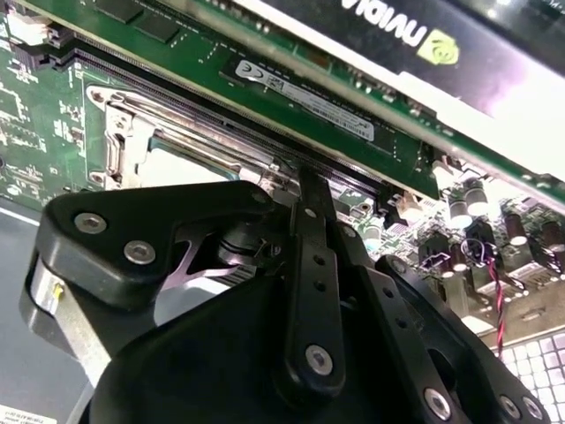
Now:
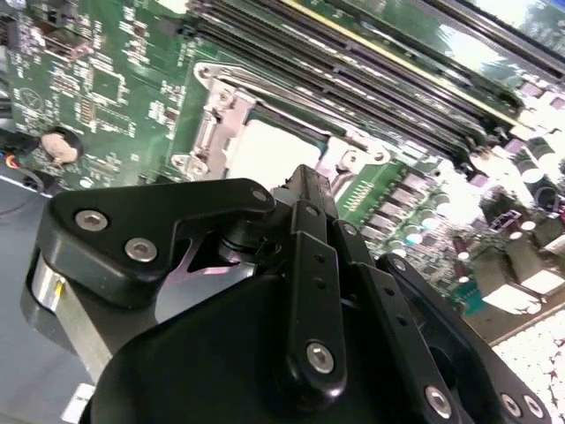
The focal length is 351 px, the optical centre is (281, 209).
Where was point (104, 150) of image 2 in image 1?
[22, 162]
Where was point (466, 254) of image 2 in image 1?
hidden
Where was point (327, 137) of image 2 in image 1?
[238, 167]
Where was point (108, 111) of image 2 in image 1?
[13, 126]
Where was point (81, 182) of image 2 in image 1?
[9, 189]
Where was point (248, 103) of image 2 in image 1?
[147, 132]
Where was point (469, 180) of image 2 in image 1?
[386, 227]
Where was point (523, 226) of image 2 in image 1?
[454, 267]
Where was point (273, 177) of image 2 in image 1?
hidden
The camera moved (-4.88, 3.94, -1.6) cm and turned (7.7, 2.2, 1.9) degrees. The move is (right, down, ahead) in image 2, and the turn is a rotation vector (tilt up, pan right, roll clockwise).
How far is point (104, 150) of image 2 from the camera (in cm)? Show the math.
In image 1: (22, 162)
Lens distortion: small
Without the rotation = (22, 162) rotated by (-7.7, -2.2, -1.9) degrees = (2, 218)
Shift in x = 2 - 104 = -102 px
Pixels from centre = 2 - 281 = -279 px
Depth = (focal length · move right - pixels from centre · move ahead) / shift = (351 · (-4.88) - (-279) · (-1.6)) / (-102) = (-1712.88 - 446.4) / (-102) = -2159.28 / (-102) = 21.2 cm
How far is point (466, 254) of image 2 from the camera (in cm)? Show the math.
In image 1: hidden, so can't triangulate
Depth by eye ≈ 20.2 cm
